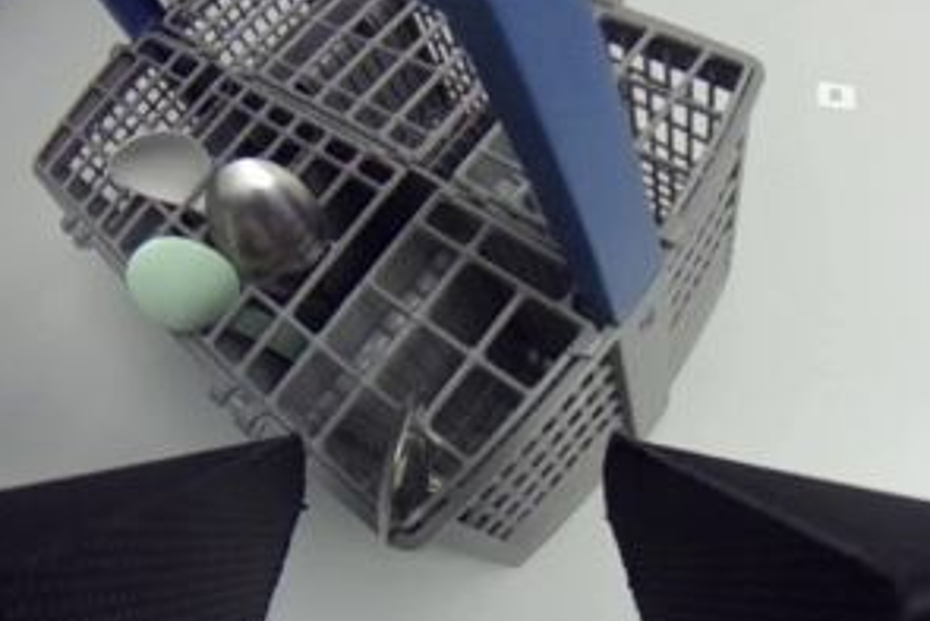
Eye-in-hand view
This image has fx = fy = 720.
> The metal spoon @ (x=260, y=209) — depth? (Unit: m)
0.167 m
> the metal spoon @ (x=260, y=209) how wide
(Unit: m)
0.033 m
